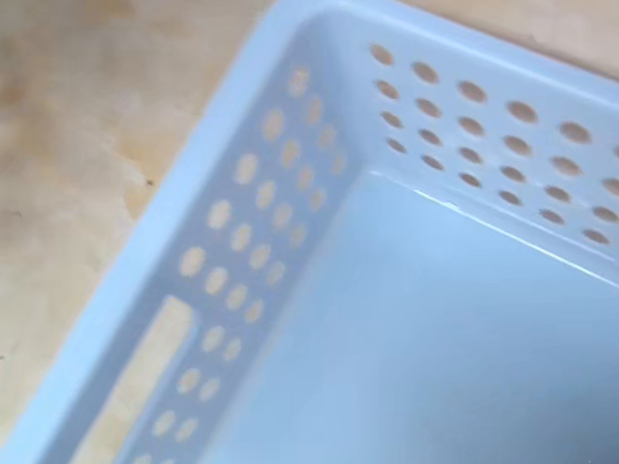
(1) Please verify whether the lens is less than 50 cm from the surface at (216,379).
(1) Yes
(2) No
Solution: 1
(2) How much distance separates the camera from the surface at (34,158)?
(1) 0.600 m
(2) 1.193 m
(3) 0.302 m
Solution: 3
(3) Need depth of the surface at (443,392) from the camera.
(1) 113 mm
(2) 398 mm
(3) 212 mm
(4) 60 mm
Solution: 3
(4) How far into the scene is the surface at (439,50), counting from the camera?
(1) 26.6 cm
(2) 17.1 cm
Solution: 2
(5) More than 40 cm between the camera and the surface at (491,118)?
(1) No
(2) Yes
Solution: 1
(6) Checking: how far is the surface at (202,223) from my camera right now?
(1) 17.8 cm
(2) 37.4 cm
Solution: 1
